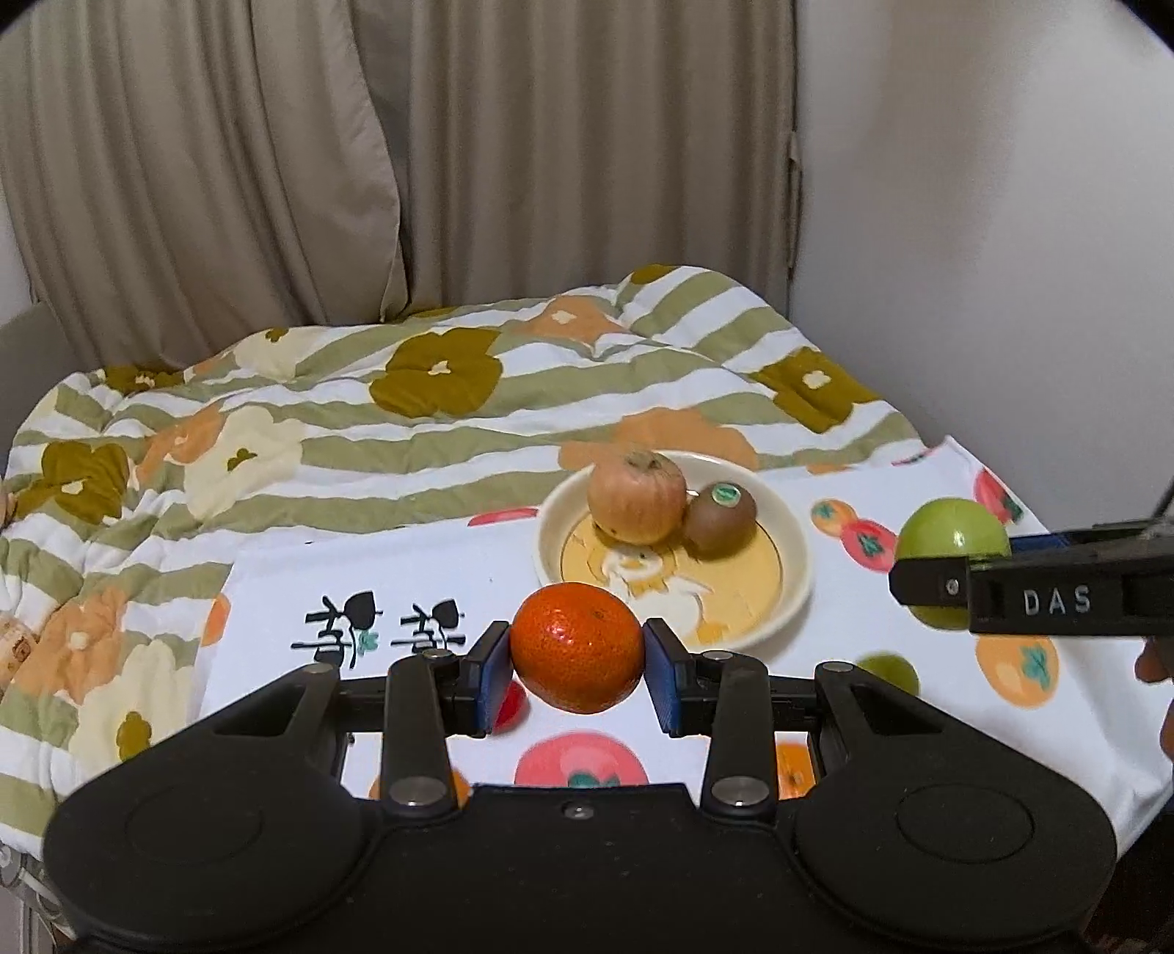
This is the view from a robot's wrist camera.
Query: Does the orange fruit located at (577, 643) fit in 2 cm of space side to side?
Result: no
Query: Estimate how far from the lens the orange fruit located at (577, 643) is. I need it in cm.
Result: 13.2 cm
